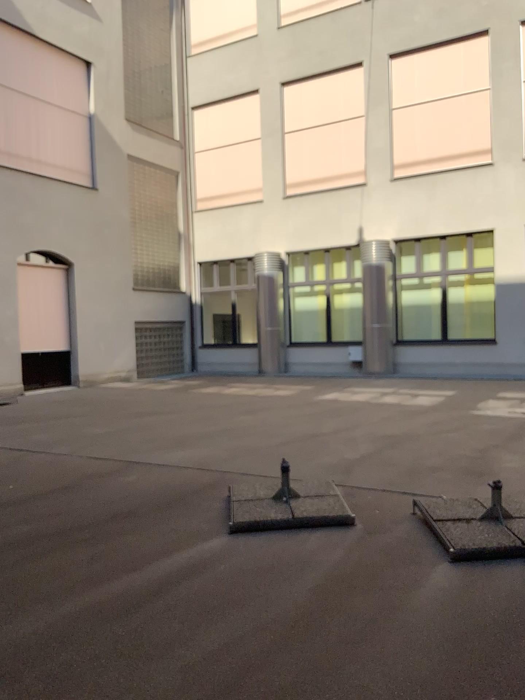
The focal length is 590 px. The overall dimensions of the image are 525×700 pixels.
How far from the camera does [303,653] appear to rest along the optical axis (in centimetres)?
256

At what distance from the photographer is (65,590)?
326 cm

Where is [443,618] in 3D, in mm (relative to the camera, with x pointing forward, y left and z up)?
(2797, -850, -1279)

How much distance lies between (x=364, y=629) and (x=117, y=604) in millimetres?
1268

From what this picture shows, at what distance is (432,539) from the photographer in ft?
12.2

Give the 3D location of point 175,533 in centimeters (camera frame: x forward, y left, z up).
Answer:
(405, 61, -127)

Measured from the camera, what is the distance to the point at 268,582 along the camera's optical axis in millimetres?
3242

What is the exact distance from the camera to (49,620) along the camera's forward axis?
9.64ft

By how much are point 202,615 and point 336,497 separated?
70.1 inches

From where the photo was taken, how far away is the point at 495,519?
371 centimetres

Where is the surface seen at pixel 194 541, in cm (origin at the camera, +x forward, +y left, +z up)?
(389, 46, -128)

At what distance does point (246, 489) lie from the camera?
16.0 feet

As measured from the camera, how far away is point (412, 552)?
356 cm

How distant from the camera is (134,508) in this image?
4.55 metres
